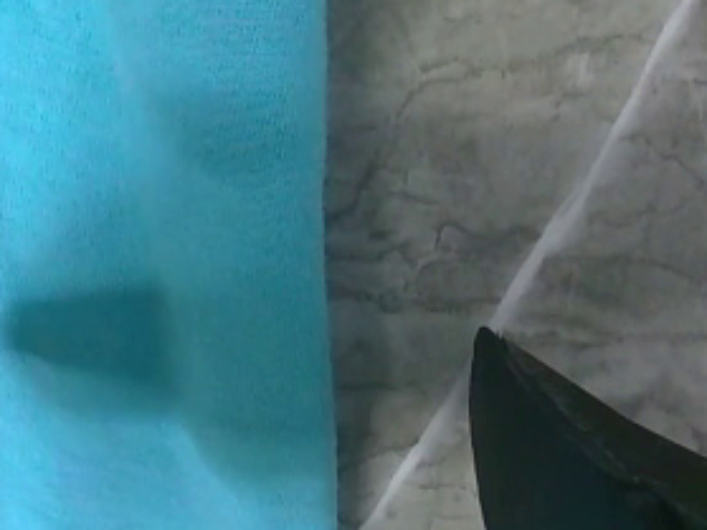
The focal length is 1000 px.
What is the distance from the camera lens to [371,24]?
0.135 meters

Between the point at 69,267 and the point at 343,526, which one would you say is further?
the point at 343,526

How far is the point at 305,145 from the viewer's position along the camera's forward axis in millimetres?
136

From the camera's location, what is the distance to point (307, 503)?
0.160 meters

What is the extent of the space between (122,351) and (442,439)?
5.2 cm

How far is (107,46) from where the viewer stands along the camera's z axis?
13.4 cm

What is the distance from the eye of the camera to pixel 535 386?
12.1cm

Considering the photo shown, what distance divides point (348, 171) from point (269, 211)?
13mm

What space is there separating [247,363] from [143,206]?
0.093 ft

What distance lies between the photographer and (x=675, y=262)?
0.473ft

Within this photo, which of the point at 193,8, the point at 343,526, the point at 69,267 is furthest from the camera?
the point at 343,526

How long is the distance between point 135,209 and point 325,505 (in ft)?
0.186

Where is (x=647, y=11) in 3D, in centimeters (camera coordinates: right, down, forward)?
(3.7, -3.3, 13.1)

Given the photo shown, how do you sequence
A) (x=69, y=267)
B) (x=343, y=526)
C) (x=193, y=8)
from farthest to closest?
(x=343, y=526), (x=69, y=267), (x=193, y=8)

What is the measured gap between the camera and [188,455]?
0.159 m

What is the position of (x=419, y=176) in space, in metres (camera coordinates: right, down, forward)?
(0.009, -0.013, 0.143)

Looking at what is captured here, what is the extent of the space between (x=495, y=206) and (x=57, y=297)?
0.068m

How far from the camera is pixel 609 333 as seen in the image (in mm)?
150

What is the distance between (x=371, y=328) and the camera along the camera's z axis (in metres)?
0.154

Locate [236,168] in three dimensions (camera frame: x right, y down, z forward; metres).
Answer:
(-0.016, -0.013, 0.137)

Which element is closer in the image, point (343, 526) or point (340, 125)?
point (340, 125)
